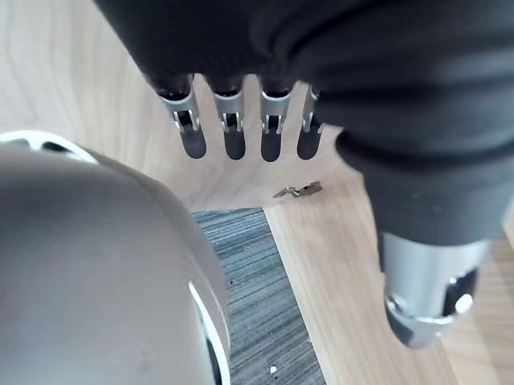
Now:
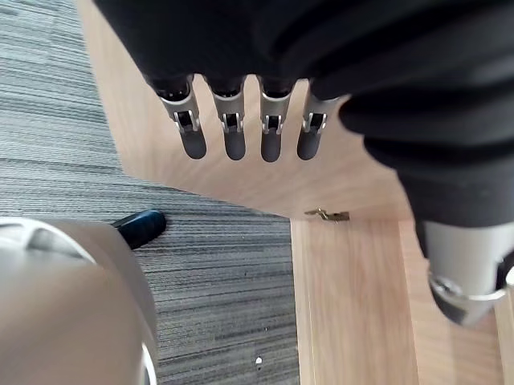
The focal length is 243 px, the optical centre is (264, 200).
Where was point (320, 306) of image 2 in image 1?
[319, 289]
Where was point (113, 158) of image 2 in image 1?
hidden
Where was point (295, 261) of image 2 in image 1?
[281, 250]
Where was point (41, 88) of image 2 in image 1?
out of view
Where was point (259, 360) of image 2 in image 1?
[273, 369]
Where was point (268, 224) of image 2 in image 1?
[241, 221]
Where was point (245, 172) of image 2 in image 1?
[181, 168]
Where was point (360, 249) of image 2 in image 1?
[342, 217]
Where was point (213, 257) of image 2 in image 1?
hidden
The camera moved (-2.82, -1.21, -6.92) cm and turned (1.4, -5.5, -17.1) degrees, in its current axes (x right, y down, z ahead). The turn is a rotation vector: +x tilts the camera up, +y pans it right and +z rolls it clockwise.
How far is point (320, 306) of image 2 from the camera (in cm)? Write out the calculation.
Match in image 1: (319, 289)
Lens distortion: small
With the camera's turn undone = (319, 289) rotated by (-1.4, 5.5, 17.1) degrees = (314, 314)
Disparity in y = 314 − 306 = 8 px, too small to triangulate
Estimated depth ≈ 61.4 cm
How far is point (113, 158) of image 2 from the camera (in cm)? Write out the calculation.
Match in image 1: hidden, so can't triangulate
Estimated depth ≈ 54.9 cm
